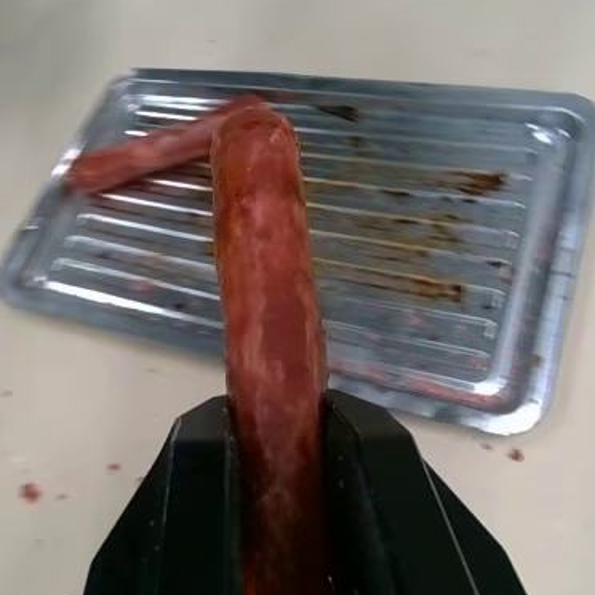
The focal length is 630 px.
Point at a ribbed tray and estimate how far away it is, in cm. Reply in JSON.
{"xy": [450, 192], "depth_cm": 23.9}
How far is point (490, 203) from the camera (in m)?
0.23
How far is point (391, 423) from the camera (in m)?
0.08
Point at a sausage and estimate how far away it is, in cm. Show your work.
Pixel: (275, 352)
Edges: (232, 408), (321, 401)
Size in the image = √((321 − 232)² + (408 − 401)²) = 89 px
True size ≈ 1.2 cm
Distance from the camera = focal length × true size ÷ size in the image = 630 × 1.2 ÷ 89 = 8.5 cm
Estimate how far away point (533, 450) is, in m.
0.21
